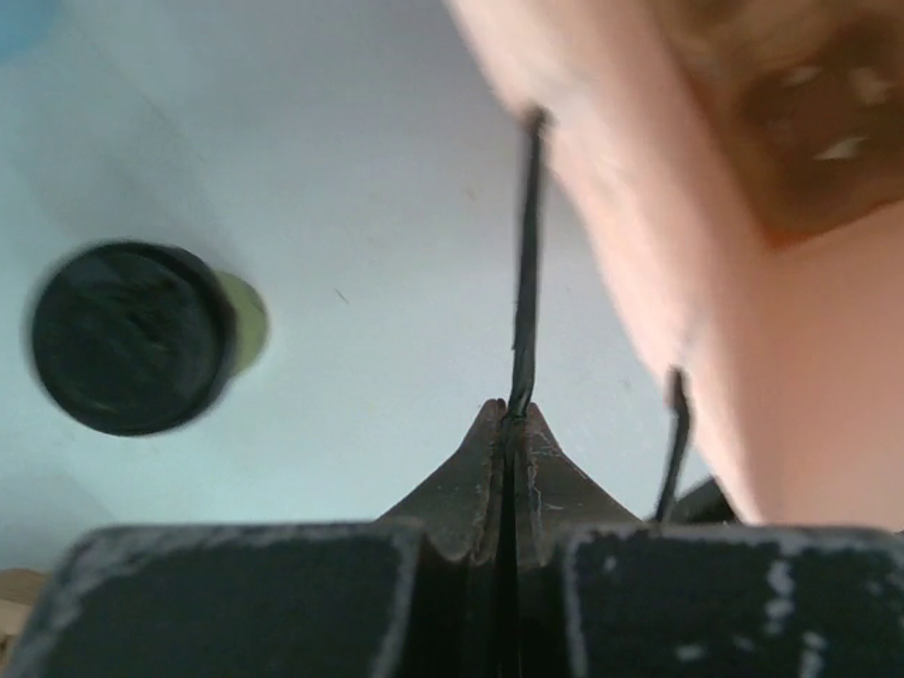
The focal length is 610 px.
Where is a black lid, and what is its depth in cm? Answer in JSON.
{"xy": [134, 321], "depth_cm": 26.5}
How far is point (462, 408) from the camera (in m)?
0.40
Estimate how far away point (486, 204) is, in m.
0.39
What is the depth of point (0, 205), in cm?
36.1
